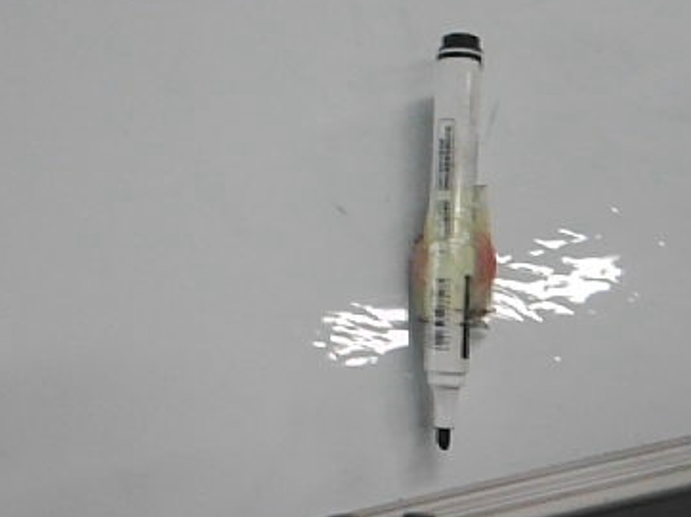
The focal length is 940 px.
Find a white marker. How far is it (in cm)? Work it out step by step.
Pixel: (457, 258)
Opposite edges: (455, 33), (455, 414)
Size in pixels = 414 − 33 = 381 px
Physical size ≈ 12.5 cm
Depth = focal length × physical size ÷ size in pixels = 940 × 12.5 ÷ 381 = 30.8 cm
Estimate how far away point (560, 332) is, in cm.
33.7
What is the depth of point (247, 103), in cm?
32.4
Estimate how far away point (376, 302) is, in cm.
32.8
